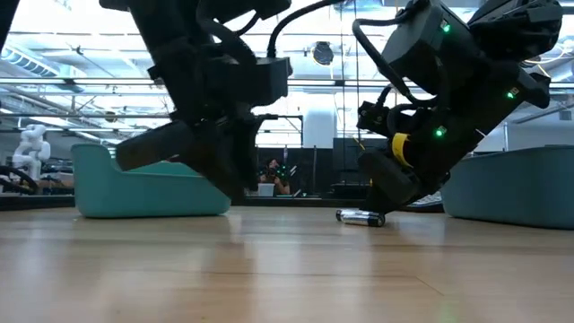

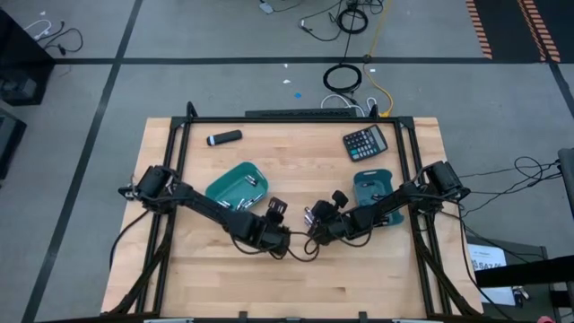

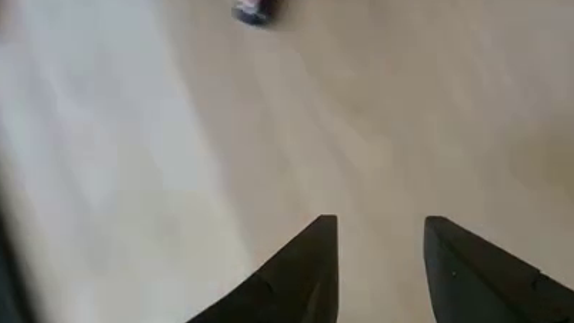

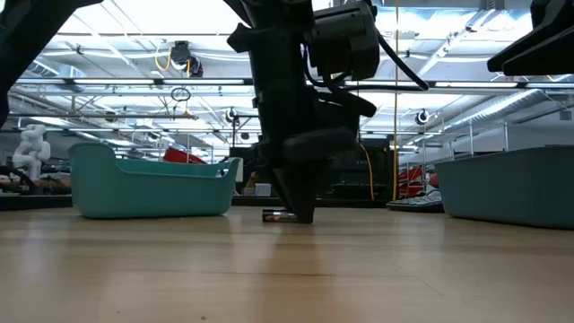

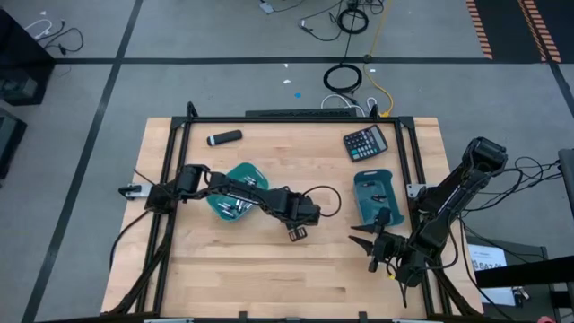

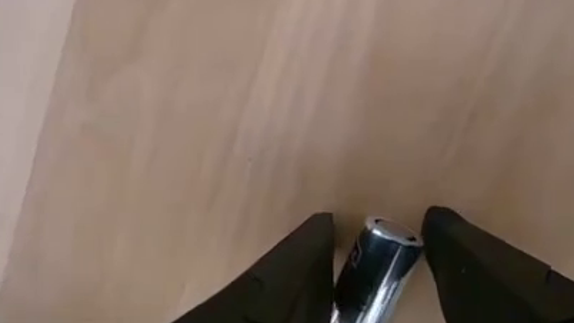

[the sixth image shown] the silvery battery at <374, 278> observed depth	84 millimeters
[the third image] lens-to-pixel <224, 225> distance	223 millimeters
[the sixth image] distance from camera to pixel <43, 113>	104 millimeters
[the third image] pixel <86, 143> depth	310 millimeters
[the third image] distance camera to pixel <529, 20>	114 millimeters
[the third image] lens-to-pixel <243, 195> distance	210 millimeters
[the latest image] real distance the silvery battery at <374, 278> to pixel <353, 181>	19 millimeters
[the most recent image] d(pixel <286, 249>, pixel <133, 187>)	38 millimeters
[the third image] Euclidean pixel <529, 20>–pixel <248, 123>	119 millimeters
